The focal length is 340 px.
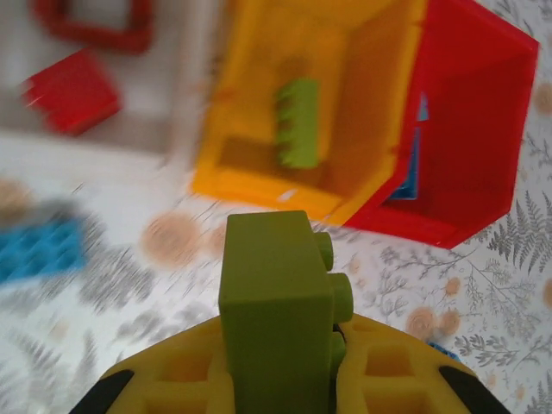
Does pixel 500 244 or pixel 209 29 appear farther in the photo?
pixel 500 244

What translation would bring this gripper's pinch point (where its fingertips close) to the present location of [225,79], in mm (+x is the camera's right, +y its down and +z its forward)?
(-30, -102, 83)

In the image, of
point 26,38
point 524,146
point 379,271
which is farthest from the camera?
point 524,146

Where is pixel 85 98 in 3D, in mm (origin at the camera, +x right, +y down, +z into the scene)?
(-111, -62, 191)

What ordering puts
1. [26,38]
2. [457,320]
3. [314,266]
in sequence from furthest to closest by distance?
[457,320]
[26,38]
[314,266]

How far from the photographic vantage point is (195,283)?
0.834 feet

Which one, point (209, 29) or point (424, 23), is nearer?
point (424, 23)

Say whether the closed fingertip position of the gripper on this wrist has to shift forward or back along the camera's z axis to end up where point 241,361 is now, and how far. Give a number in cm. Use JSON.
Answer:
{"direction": "back", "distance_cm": 3.2}

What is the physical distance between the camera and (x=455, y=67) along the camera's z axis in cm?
31.1

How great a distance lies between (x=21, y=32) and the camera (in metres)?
0.204

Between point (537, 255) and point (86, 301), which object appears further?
point (537, 255)

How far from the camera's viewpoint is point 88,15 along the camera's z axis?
217 millimetres

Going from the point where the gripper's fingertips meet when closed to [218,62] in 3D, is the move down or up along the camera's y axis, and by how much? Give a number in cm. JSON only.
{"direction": "up", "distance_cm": 11.4}

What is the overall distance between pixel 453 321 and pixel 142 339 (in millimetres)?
310

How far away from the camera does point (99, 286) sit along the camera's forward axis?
230 mm

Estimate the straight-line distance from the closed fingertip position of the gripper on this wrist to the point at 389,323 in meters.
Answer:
0.267

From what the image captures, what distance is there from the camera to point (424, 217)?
276 mm

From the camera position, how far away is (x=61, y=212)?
8.63 inches

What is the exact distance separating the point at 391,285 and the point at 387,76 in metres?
0.193

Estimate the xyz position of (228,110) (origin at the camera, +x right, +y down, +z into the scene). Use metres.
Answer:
(-0.027, -0.052, 0.179)

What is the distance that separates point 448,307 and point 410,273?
68 millimetres

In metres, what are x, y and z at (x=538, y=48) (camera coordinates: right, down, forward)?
(0.209, -0.128, 0.268)

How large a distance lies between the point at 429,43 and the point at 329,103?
0.086m

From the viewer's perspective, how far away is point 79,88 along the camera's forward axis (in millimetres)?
190

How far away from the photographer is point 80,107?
191mm

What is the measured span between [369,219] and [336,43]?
0.498ft

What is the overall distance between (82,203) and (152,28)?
123 millimetres
